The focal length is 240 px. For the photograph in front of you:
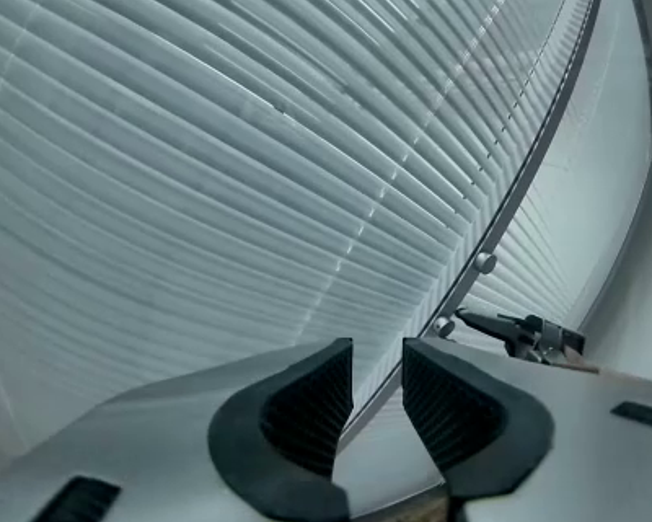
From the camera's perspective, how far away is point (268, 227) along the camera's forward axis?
0.749 ft

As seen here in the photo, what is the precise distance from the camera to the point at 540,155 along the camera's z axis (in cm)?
25.1

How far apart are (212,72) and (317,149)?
10.8 centimetres

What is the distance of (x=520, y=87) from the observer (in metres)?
0.218

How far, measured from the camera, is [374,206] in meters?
0.248

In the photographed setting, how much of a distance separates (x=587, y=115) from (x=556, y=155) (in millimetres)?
178

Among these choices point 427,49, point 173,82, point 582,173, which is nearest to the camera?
point 173,82

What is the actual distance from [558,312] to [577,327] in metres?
0.547

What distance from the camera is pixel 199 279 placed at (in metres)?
0.232

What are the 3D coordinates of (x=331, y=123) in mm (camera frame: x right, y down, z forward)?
(2, -122, 198)

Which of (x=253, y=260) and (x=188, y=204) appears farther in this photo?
(x=253, y=260)

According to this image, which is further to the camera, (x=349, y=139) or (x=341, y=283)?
(x=341, y=283)

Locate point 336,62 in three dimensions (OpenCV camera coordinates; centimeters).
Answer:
(0.2, -17.0, 17.2)

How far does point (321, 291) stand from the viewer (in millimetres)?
277

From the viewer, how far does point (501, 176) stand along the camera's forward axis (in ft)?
0.891

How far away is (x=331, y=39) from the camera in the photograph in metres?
0.161

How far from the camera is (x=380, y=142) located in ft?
0.714

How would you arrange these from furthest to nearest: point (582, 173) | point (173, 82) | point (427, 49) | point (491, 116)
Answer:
point (582, 173) → point (491, 116) → point (427, 49) → point (173, 82)

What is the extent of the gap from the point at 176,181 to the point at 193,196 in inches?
0.71

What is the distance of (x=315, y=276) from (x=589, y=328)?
150.4 centimetres

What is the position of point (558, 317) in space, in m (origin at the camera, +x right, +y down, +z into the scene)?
(0.787, 0.235, 0.628)

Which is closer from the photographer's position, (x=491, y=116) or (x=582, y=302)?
(x=491, y=116)

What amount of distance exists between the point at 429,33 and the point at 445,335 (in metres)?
0.387
